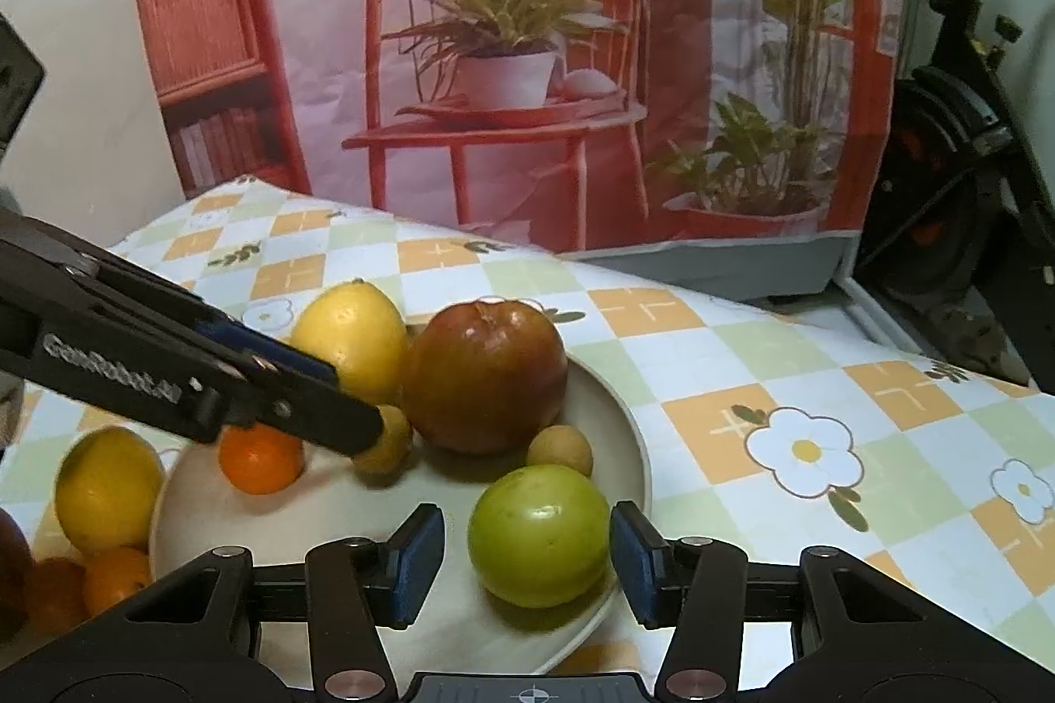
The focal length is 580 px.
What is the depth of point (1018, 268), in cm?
74.7
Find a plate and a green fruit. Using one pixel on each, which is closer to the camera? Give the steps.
Plate: at (631, 449), depth ≈ 21.5 cm
Green fruit: at (540, 533), depth ≈ 17.2 cm
Comparison: 17.2 < 21.5
Closer to the camera: green fruit
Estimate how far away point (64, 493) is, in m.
0.178
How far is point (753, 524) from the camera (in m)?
0.213
